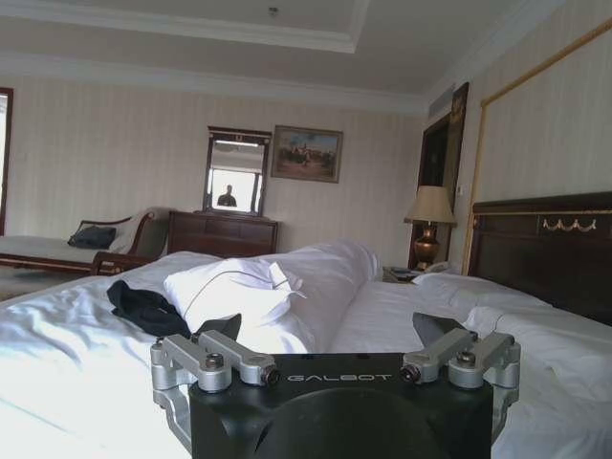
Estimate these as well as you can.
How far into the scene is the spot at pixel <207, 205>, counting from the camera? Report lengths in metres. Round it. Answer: 4.4m
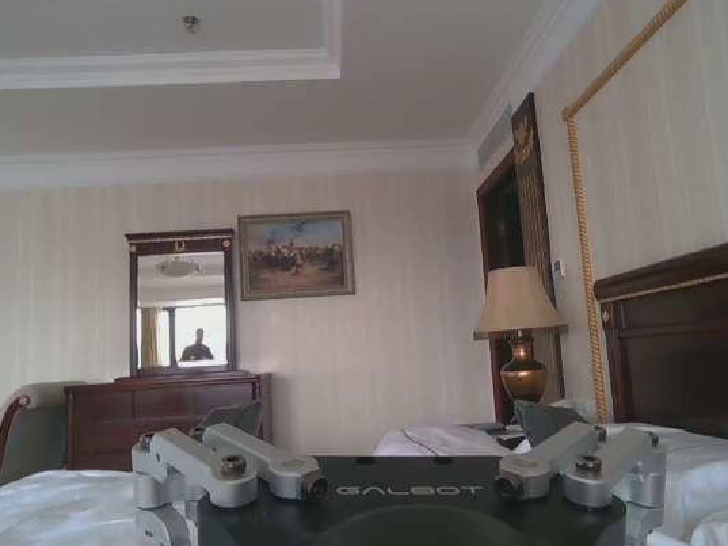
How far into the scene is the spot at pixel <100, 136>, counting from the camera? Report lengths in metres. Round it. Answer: 3.5m
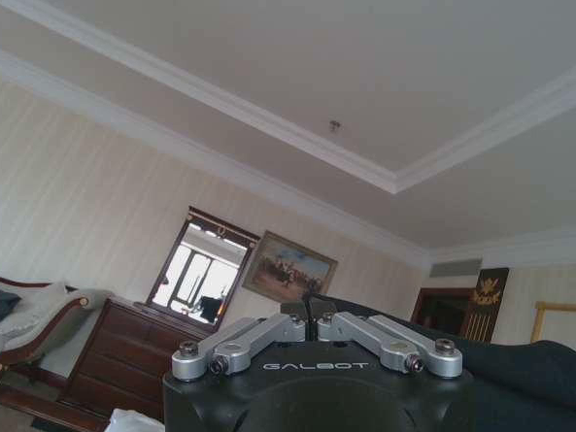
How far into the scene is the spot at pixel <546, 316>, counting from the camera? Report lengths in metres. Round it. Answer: 2.5m
